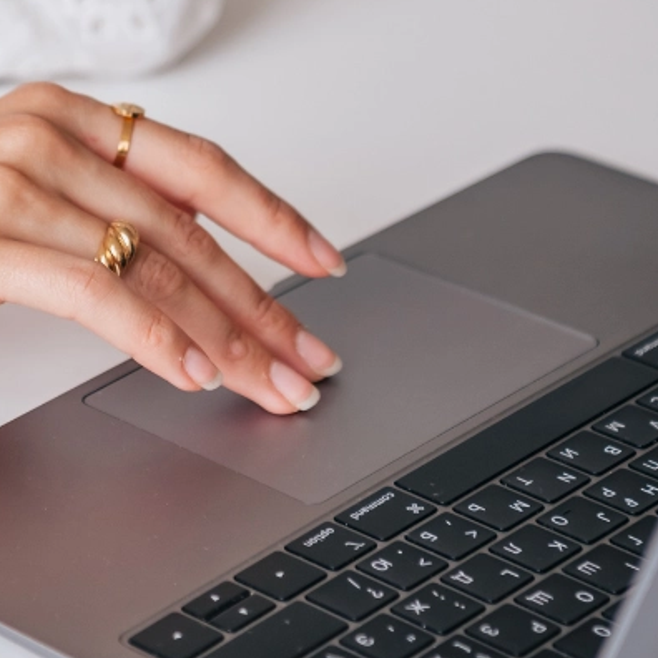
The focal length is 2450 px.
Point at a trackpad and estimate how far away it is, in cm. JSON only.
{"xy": [374, 389], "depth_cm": 67.8}
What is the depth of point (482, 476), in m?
0.63
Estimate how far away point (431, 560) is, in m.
0.60
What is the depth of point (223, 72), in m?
0.88
